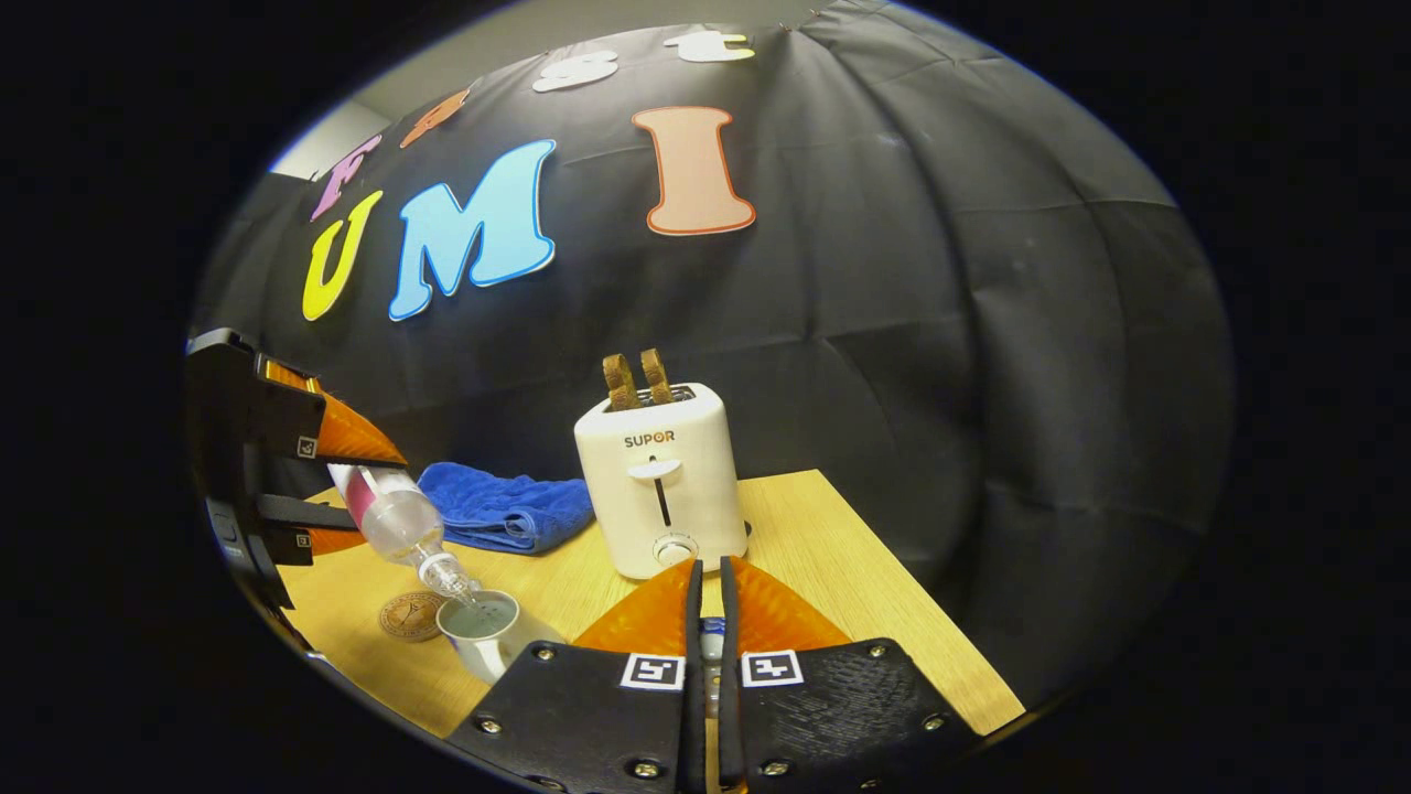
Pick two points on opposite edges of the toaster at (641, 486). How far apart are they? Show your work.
Actual size ≈ 11.4 cm
Edge pixels: (590, 497), (735, 468)
Apparent size = sqrt((735 - 590)^2 + (497 - 468)^2) = 148 px
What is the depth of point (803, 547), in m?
0.282
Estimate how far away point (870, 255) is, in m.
0.395
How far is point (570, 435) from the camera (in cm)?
47.3
